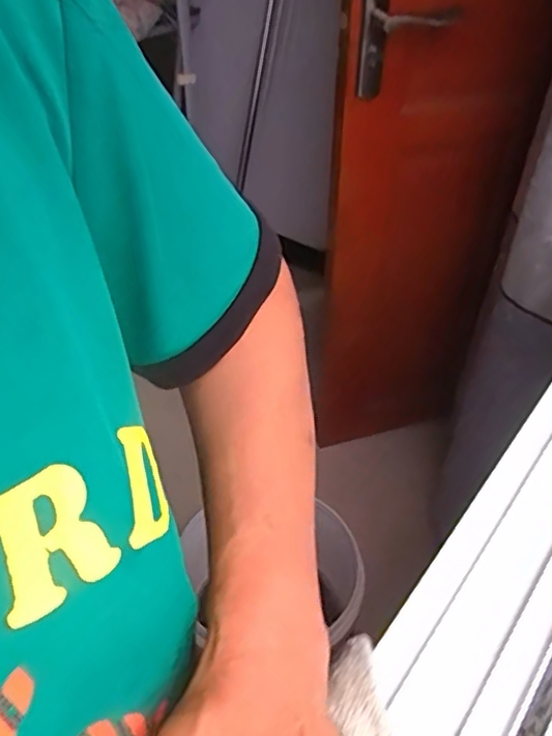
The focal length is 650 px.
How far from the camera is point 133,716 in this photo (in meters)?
0.258

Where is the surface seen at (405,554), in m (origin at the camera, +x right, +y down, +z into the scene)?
(0.323, 0.465, 1.632)

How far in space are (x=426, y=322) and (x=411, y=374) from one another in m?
0.138

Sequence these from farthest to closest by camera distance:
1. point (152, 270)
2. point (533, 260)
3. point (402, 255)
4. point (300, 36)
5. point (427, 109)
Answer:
point (300, 36), point (402, 255), point (427, 109), point (533, 260), point (152, 270)

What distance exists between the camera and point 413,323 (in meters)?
1.291

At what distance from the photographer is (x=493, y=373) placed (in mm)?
1166

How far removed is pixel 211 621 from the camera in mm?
273

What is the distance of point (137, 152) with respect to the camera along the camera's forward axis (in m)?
0.250

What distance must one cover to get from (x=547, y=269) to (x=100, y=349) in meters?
0.810

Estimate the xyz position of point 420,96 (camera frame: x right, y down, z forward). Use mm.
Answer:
(229, -428, 1022)

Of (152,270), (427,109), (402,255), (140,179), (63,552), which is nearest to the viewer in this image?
(63,552)

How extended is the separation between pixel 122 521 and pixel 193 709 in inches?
3.32

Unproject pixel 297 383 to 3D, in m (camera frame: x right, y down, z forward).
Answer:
(0.012, 0.008, 0.353)

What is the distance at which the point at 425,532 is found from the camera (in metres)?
1.603

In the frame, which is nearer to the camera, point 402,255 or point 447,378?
point 402,255

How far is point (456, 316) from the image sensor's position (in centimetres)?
128.3

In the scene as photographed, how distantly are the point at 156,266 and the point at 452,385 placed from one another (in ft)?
4.194

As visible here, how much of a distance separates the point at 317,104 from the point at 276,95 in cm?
13.7

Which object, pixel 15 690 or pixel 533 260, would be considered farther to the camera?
pixel 533 260

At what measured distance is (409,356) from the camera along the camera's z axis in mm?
1347

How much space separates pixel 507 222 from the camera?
116.8 cm

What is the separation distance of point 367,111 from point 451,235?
277 millimetres

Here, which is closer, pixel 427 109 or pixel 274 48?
pixel 427 109
